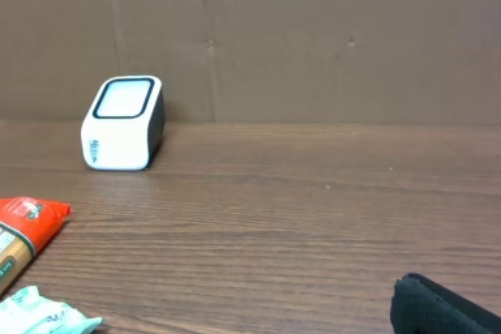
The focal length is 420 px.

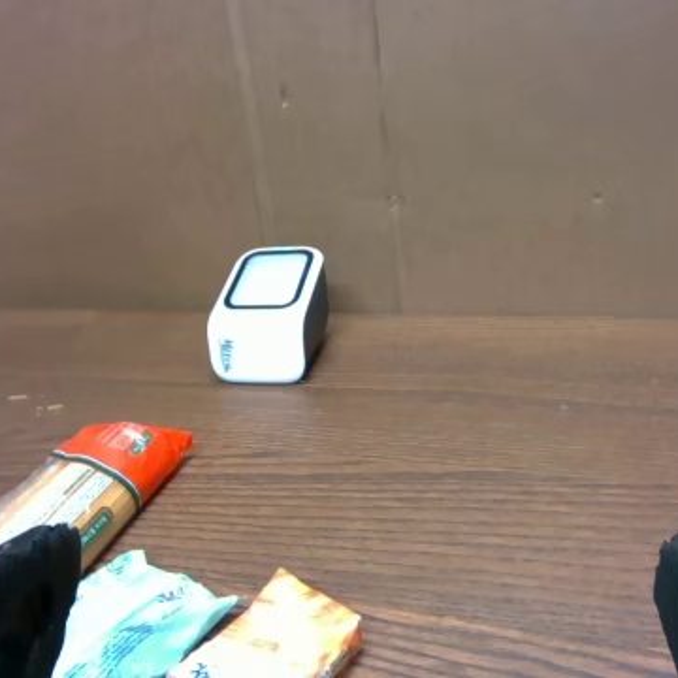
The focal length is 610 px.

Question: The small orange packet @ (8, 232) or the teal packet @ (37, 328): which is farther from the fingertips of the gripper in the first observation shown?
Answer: The small orange packet.

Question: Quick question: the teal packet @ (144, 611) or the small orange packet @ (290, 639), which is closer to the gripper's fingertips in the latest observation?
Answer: The small orange packet.

